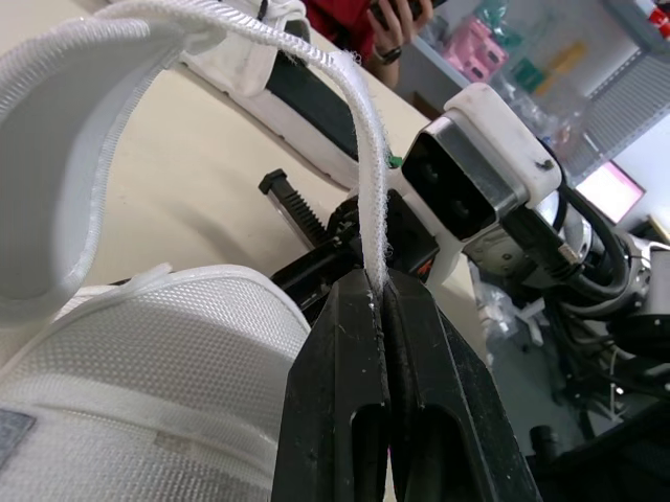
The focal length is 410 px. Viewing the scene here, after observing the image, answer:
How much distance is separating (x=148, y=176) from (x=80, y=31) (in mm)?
151

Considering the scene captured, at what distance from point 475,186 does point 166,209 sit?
0.472ft

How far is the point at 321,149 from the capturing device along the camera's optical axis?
11.99 inches

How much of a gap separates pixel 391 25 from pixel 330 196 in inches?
21.79

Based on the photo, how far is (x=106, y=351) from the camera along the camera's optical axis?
0.303 ft

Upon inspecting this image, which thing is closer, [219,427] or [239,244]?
[219,427]

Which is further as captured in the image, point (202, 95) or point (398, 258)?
point (202, 95)

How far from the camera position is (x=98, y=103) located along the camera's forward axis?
0.080 m

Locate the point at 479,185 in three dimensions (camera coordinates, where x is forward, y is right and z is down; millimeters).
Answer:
(135, 47, -21)

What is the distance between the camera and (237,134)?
27.6 cm

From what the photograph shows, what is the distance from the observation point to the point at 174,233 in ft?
0.636

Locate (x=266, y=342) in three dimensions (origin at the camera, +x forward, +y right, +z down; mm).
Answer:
(115, -19, 26)

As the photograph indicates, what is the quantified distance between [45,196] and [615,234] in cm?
29.6

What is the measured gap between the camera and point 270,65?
0.278 metres

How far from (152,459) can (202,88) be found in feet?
0.850

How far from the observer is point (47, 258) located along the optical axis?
9.7 cm

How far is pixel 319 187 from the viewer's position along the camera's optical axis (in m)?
0.301

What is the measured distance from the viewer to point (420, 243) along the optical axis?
0.170 metres

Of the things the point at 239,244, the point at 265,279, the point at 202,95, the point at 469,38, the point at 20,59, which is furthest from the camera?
the point at 469,38

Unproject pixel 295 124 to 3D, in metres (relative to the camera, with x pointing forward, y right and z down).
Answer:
(0.298, -0.030, -0.091)

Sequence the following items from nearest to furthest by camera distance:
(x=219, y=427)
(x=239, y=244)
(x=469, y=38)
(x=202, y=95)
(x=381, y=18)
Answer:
(x=219, y=427) → (x=239, y=244) → (x=202, y=95) → (x=381, y=18) → (x=469, y=38)

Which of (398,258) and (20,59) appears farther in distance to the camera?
(398,258)

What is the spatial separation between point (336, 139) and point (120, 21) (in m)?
0.240
